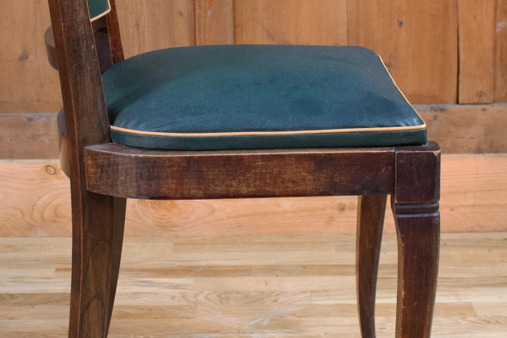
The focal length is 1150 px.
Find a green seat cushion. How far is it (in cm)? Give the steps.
Pixel: (257, 98)
Opposite edges: (106, 96), (411, 107)
Size in the image = √((411 − 106)² + (107 − 96)²) = 305 px
True size ≈ 35.8 cm
Depth = focal length × true size ÷ size in the image = 1150 × 35.8 ÷ 305 = 135.0 cm
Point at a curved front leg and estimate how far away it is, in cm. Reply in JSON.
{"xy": [414, 310], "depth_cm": 133.0}
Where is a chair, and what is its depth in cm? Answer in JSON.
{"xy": [193, 95], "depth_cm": 134.2}
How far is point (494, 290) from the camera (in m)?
2.00
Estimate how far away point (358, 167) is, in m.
1.32
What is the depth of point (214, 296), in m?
2.00
